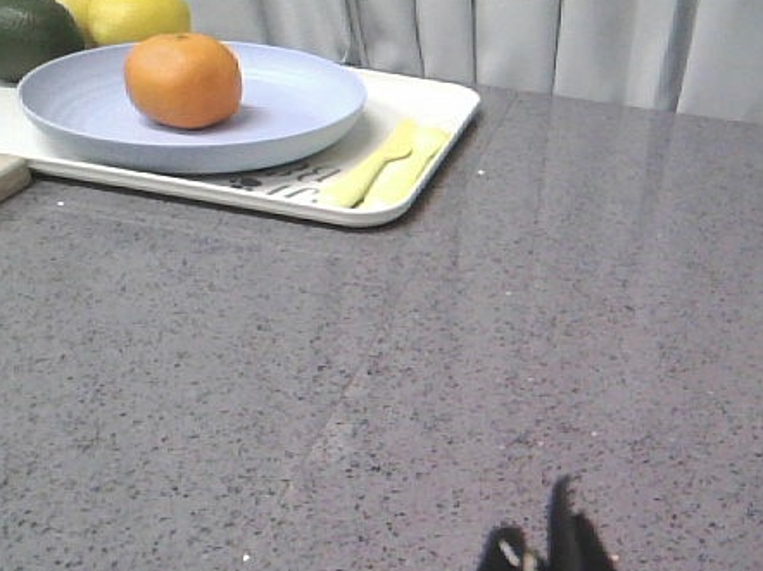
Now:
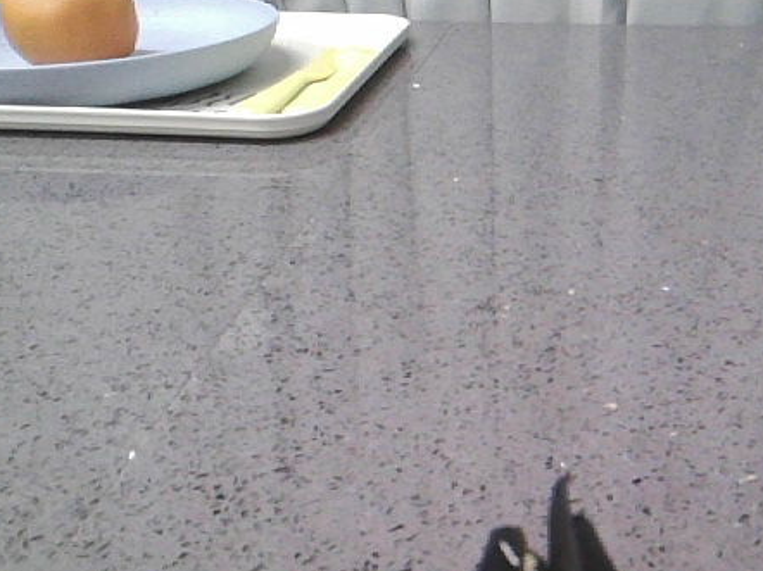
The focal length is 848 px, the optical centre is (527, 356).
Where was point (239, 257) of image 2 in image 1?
[325, 362]
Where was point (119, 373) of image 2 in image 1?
[233, 475]
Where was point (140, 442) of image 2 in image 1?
[251, 546]
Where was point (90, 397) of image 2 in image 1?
[211, 496]
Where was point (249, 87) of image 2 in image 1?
[335, 160]
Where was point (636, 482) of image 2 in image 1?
out of view
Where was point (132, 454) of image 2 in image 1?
[245, 557]
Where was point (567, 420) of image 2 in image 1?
hidden
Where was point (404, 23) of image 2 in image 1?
[476, 98]
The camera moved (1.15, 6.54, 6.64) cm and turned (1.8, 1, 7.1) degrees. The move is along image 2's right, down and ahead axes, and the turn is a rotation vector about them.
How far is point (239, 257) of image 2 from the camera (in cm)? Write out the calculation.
Same point in image 1: (325, 362)
Lens distortion: small
Without the rotation = (325, 362) rotated by (-1.8, -1, -7.1) degrees = (313, 415)
Shift in y = 415 - 257 = 158 px
Pixels from centre = 415 - 356 = 59 px
Depth = (focal length · move down - pixels from centre · move ahead) / shift = (848 · 6.54 - 59 · 6.64) / 158 = (5545.92 - 391.76) / 158 = 5154.16 / 158 = 32.6 cm
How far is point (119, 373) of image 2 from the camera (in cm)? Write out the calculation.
Same point in image 1: (233, 475)
Lens distortion: small
Without the rotation = (233, 475) rotated by (-1.8, -1, -7.1) degrees = (234, 540)
Shift in y = 540 - 373 = 167 px
Pixels from centre = 540 - 356 = 184 px
Depth = (focal length · move down - pixels from centre · move ahead) / shift = (848 · 6.54 - 184 · 6.64) / 167 = (5545.92 - 1221.76) / 167 = 4324.16 / 167 = 25.9 cm
